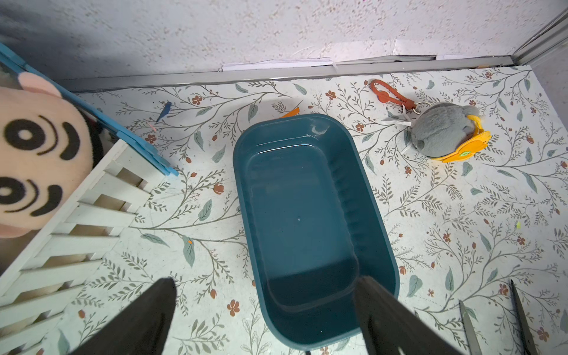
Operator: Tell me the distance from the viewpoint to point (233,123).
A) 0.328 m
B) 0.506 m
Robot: A) 0.328 m
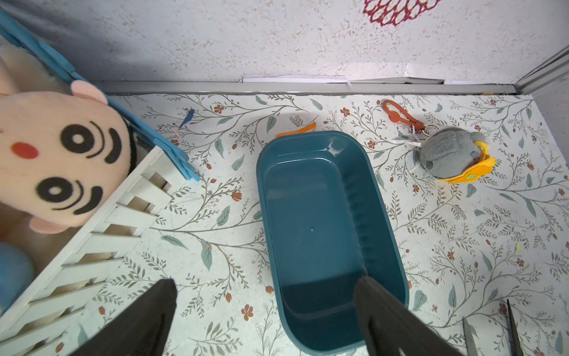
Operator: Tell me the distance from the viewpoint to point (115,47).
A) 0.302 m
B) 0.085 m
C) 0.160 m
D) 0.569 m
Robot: A) 0.302 m
